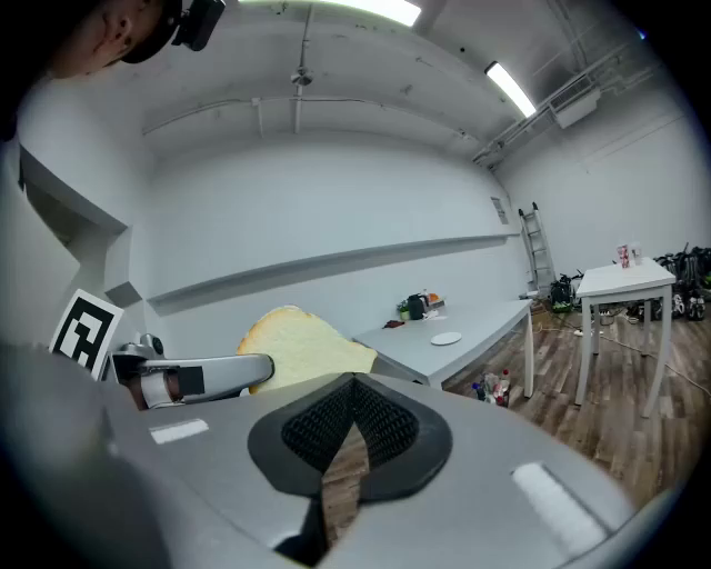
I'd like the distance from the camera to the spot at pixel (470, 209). 200.0 centimeters
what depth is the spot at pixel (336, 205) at 141.7 centimeters
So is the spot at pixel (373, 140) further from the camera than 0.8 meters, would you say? yes
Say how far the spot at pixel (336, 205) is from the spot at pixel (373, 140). 120.2 centimeters
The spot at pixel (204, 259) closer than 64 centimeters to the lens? no
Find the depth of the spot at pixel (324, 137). 151.8 centimeters
